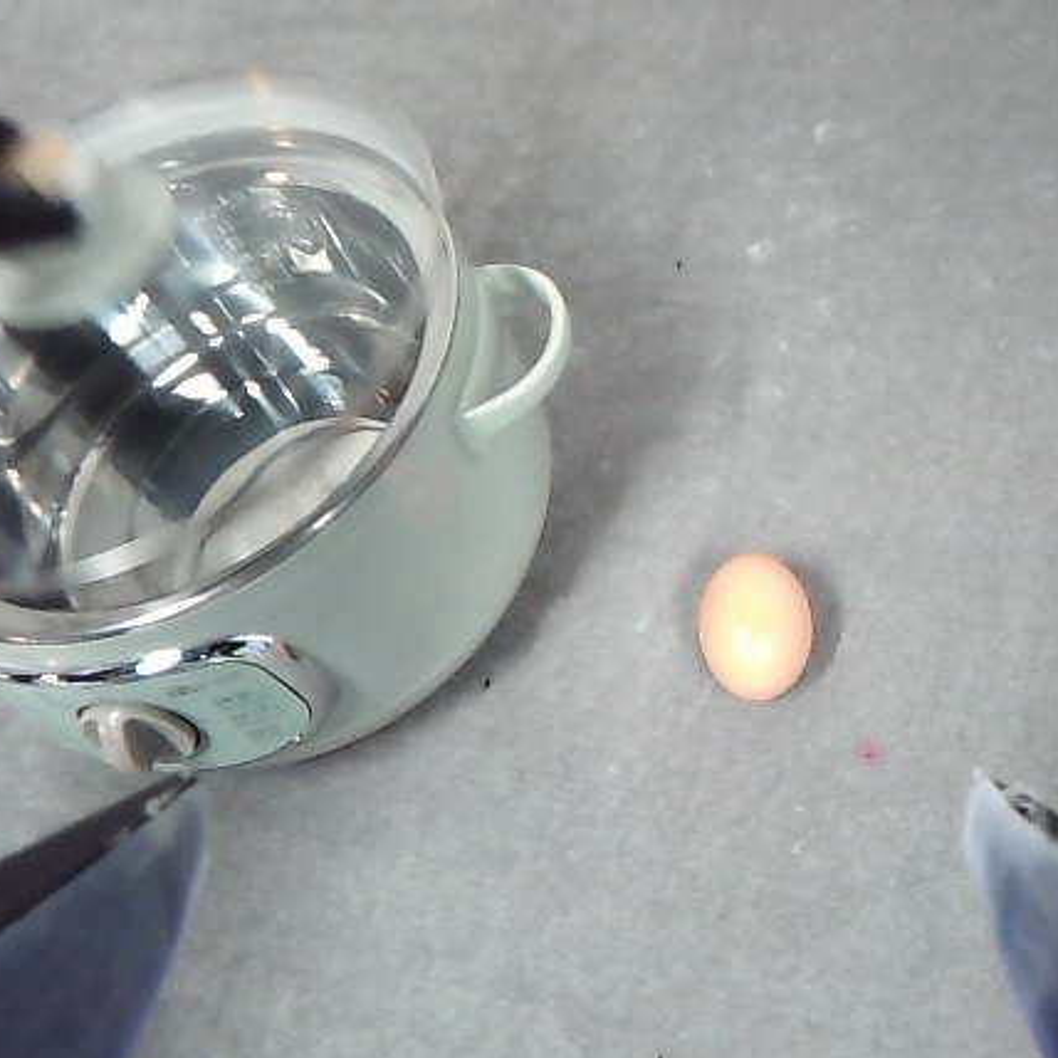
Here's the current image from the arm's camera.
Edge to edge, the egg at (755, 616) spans 4.1cm.
